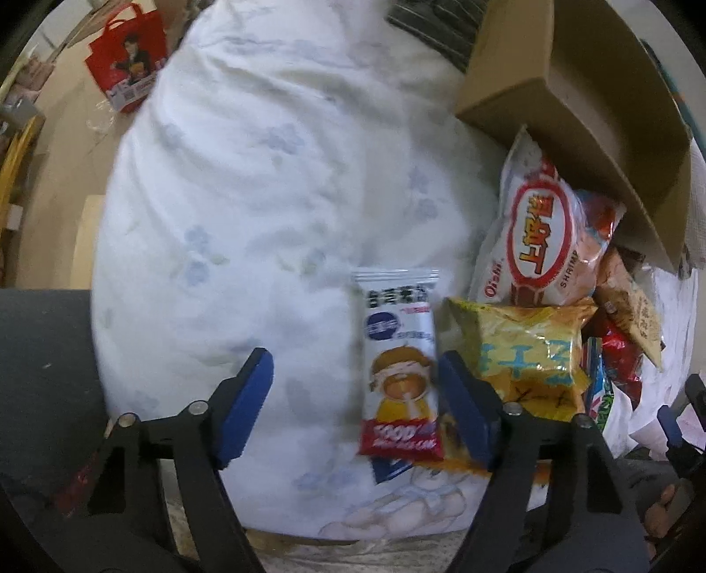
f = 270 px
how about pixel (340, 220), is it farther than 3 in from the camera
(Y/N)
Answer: Y.
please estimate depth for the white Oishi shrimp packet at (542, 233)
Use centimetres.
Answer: 11.9
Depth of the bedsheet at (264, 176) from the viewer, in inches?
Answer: 5.4
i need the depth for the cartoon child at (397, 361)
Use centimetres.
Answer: 12.2
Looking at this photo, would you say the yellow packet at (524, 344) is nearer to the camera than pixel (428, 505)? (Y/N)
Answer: Y.
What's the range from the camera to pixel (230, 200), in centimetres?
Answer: 13.3
